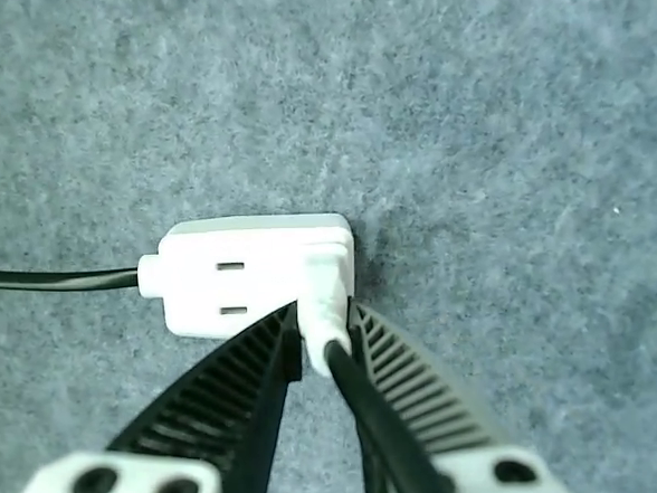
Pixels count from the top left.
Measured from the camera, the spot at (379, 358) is 106 mm away.
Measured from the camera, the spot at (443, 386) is 94 mm away.
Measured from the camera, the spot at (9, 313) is 146 mm away.
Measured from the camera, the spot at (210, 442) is 84 mm away.
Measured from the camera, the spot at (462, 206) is 120 mm away.
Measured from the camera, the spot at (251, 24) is 109 mm away.
